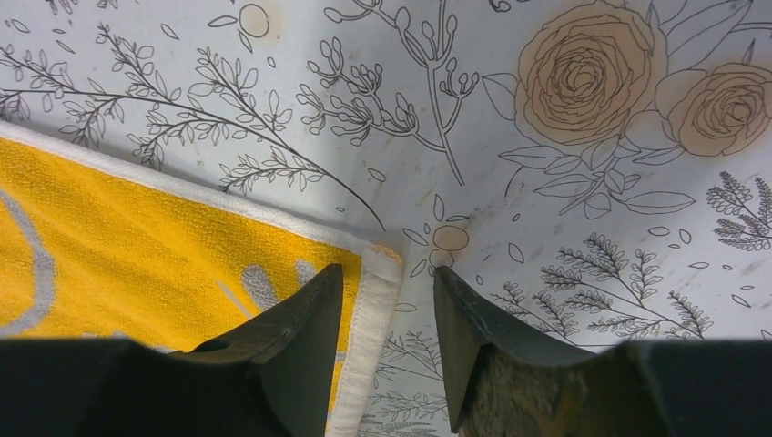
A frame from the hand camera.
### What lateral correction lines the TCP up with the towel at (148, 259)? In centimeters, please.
The horizontal offset in the image from the tool tip to the towel at (148, 259) is 10.0 cm left.

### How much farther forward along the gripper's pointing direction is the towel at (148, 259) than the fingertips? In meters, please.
Counting only the direction the gripper points, the towel at (148, 259) is ahead of the jaw tips by 0.010 m.

